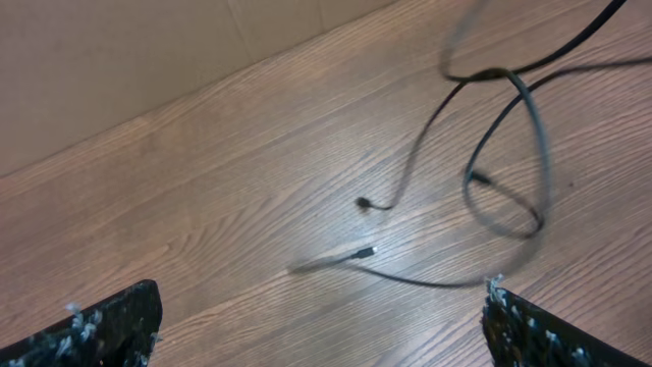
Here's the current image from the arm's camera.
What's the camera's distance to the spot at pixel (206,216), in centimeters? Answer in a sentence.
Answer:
The distance from the camera to the spot at pixel (206,216) is 55 centimeters.
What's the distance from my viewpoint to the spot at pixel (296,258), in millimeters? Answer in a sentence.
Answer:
Seen from the camera, the spot at pixel (296,258) lies at a depth of 515 millimeters.
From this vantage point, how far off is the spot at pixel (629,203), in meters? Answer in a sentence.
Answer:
The camera sees the spot at pixel (629,203) at a depth of 0.49 meters.
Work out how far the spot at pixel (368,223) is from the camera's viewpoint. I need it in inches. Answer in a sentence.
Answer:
The spot at pixel (368,223) sits 20 inches from the camera.
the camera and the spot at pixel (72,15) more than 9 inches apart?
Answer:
Yes.
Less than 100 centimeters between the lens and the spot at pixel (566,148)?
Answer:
Yes.
